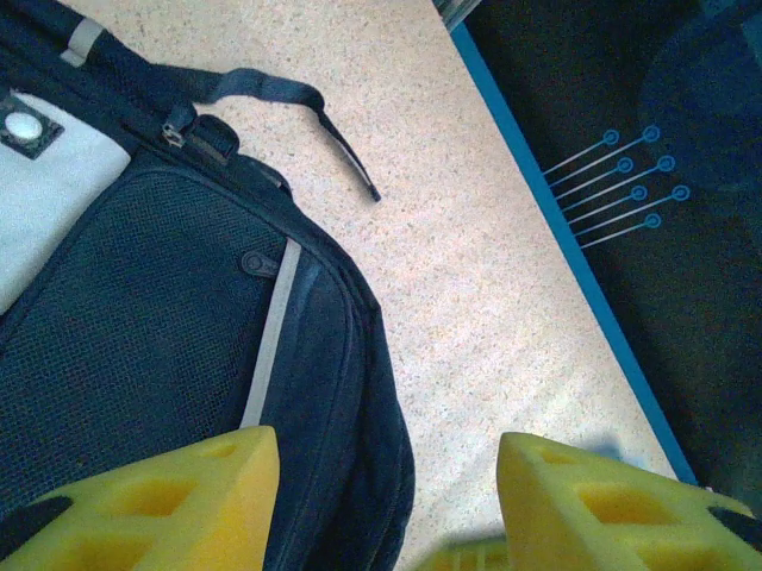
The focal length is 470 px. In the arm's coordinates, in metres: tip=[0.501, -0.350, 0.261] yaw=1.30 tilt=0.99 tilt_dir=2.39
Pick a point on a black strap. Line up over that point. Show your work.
Black strap: at (205, 88)
Spot straight below the gripper: (163, 457)
Gap right in the picture ≈ -0.016 m (measured in the arm's xy plane; from this camera angle, the point appears right of the landing spot)
Gap up in the picture ≈ 0.263 m
Picture right, in the arm's axes = (cos(yaw), sin(yaw)) = (cos(1.30), sin(1.30)) = (0.267, 0.964)
Picture up, in the arm's axes = (-sin(yaw), cos(yaw)) = (-0.964, 0.267)
Move = gap right × picture right + gap up × picture up = -0.016 × (0.267, 0.964) + 0.263 × (-0.964, 0.267) = (-0.258, 0.055) m
Goal = tip + move = (0.501, -0.350) + (-0.258, 0.055) = (0.243, -0.295) m
Length of the move = √((-0.258)² + 0.055²) = 0.264 m
Lined up already (within 0.02 m)? 0.264 ≥ 0.02, so no
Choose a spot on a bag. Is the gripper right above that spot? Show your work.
Bag: at (181, 309)
Spot straight below the gripper: (163, 457)
Gap right in the picture ≈ -0.016 m (measured in the arm's xy plane; from this camera angle, the point appears right of the landing spot)
Gap up in the picture ≈ 0.070 m
Picture right, in the arm's axes = (cos(yaw), sin(yaw)) = (cos(1.30), sin(1.30)) = (0.267, 0.964)
Picture up, in the arm's axes = (-sin(yaw), cos(yaw)) = (-0.964, 0.267)
Move = gap right × picture right + gap up × picture up = -0.016 × (0.267, 0.964) + 0.070 × (-0.964, 0.267) = (-0.072, 0.003) m
Goal = tip + move = (0.501, -0.350) + (-0.072, 0.003) = (0.429, -0.347) m
Length of the move = √((-0.072)² + 0.003²) = 0.072 m
Lined up (within 0.02 m)? 0.072 ≥ 0.02, so no
